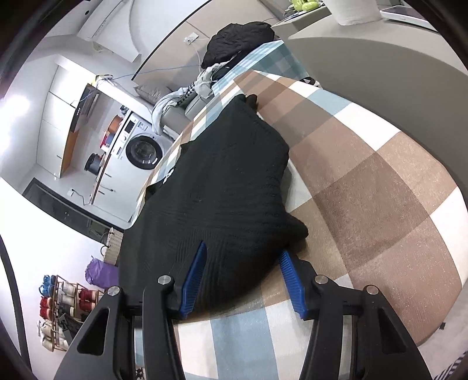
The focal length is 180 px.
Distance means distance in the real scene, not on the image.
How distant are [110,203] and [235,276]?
3.215 meters

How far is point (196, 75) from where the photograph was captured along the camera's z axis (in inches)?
73.05

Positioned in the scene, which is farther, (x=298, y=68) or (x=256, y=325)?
(x=298, y=68)

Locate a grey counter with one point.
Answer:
(395, 67)

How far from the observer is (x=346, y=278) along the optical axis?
0.278ft

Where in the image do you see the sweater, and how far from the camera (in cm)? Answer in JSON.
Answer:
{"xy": [222, 187], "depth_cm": 18.5}

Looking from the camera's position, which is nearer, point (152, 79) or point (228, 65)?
point (228, 65)

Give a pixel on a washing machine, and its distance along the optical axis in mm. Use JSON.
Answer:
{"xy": [143, 152], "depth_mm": 1986}

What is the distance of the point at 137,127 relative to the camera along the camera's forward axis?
1.750m

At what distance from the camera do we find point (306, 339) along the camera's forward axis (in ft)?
0.254

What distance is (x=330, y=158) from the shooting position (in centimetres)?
13.2

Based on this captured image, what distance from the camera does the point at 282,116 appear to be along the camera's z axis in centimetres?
20.7

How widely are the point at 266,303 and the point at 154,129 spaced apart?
196.5 centimetres

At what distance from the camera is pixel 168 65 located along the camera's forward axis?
1691 mm

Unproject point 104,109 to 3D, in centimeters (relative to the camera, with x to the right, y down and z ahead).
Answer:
(-211.6, -140.5, 187.3)

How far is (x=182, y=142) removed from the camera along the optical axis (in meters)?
0.544

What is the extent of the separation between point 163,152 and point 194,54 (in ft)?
4.559

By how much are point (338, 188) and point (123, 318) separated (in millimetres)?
150

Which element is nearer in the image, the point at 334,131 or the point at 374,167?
the point at 374,167

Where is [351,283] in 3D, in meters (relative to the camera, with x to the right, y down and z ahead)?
(0.065, 0.049, 0.081)
